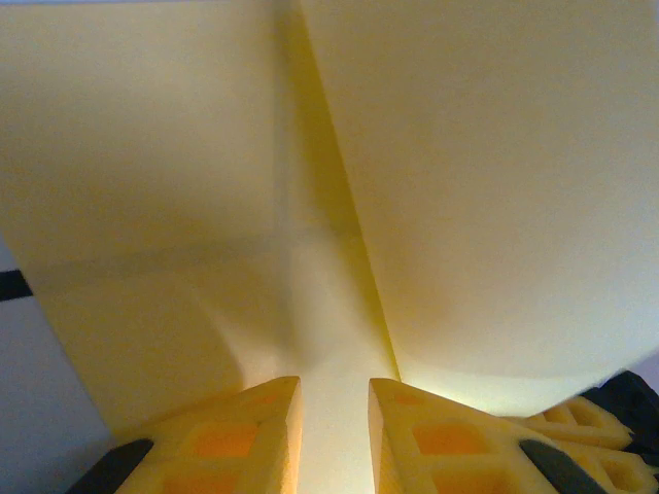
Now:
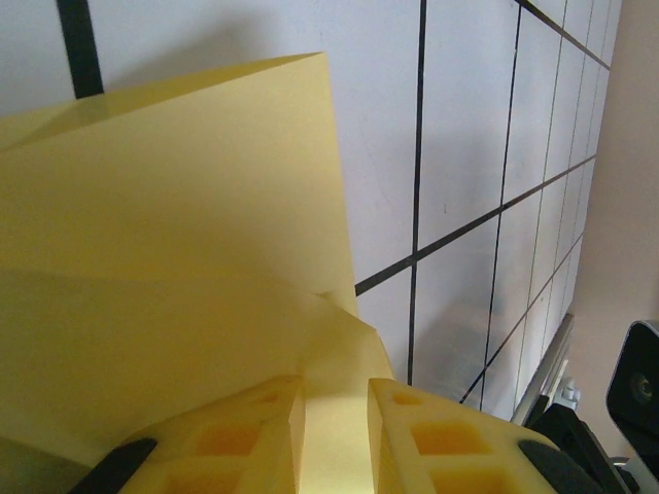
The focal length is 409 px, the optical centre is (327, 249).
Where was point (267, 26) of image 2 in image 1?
out of view
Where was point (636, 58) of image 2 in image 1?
out of view
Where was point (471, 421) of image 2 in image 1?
on the gripper
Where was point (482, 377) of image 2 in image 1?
hidden
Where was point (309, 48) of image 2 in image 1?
out of view
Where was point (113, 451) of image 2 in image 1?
on the gripper
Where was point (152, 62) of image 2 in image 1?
out of view
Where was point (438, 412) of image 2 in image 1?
on the gripper
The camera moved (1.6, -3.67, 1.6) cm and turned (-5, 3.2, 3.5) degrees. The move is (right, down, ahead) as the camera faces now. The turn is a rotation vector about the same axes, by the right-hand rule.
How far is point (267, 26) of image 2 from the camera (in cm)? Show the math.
Same point in image 1: out of view, so can't triangulate
Depth: about 7.8 cm
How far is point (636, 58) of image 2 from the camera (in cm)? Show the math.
Same point in image 1: out of view, so can't triangulate
Depth: about 49.5 cm
